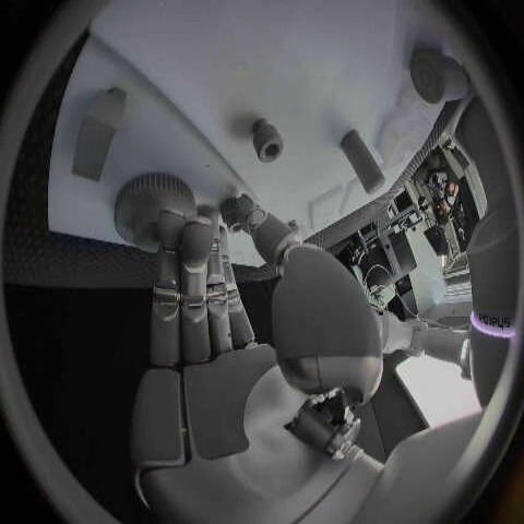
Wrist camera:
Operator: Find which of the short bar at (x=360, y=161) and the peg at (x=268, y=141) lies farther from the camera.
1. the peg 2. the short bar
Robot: 2
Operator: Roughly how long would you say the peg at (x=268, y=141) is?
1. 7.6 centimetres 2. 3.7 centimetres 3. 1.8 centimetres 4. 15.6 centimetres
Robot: 3
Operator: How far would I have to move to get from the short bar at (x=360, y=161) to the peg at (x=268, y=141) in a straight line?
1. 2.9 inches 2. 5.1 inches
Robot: 1
